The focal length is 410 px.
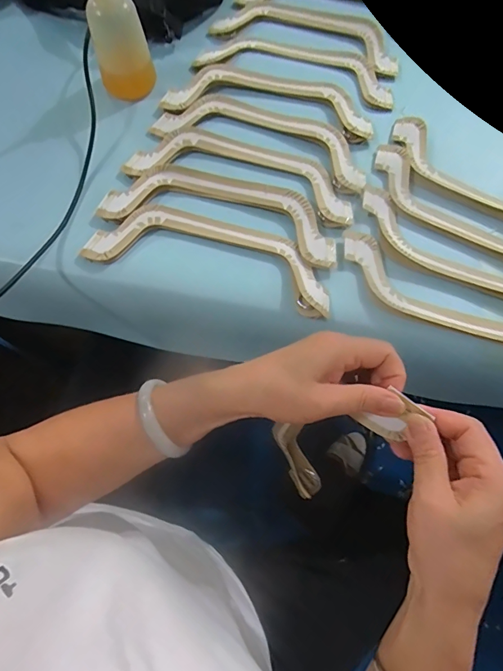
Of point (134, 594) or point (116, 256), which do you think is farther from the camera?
point (116, 256)

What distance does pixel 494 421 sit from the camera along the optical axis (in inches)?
42.30

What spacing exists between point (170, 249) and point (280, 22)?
1.252ft

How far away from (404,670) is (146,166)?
0.526 meters

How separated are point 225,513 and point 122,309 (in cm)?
47.2

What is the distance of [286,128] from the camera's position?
0.503m

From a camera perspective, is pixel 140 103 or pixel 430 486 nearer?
pixel 430 486

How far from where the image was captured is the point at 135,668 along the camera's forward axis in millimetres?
201

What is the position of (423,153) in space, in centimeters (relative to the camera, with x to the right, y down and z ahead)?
(20.4, -21.5, 48.5)

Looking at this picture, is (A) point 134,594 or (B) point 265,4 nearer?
(A) point 134,594

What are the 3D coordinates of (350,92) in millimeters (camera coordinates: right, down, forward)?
(125, -308, 518)

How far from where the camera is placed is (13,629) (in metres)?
0.180

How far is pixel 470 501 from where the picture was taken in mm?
254

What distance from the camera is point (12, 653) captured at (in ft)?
0.561

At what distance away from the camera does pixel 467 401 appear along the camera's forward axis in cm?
47.4

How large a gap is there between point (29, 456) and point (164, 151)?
36.3cm

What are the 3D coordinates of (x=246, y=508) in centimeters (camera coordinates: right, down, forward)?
(-0.9, 32.3, 76.3)

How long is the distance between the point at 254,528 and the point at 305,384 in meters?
0.562

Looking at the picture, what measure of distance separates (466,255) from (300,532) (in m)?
0.541

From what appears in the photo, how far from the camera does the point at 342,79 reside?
1.737ft

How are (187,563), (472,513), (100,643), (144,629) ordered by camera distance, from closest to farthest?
1. (100,643)
2. (144,629)
3. (472,513)
4. (187,563)

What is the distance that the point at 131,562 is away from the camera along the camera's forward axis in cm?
24.9

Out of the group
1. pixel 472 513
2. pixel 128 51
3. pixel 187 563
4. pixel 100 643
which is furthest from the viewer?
pixel 128 51
